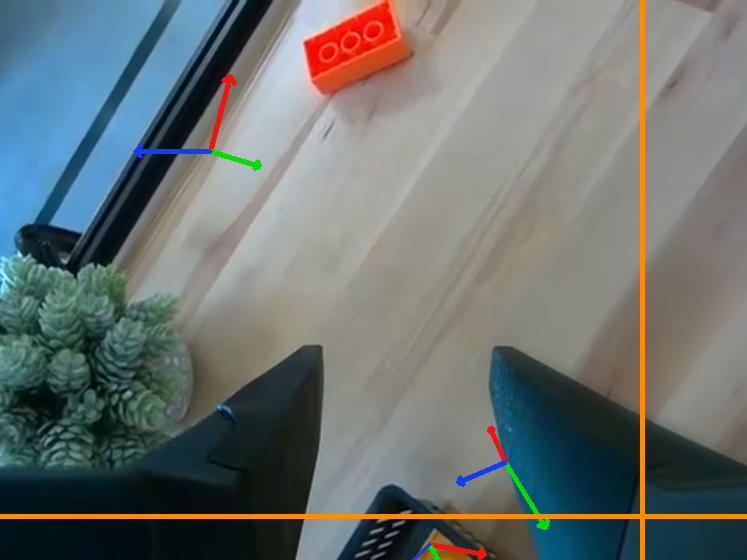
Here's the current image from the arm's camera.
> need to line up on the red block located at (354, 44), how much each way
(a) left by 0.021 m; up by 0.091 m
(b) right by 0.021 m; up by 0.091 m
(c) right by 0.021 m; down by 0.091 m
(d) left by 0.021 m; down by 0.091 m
a
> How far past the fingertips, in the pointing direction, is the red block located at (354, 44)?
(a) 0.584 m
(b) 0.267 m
b
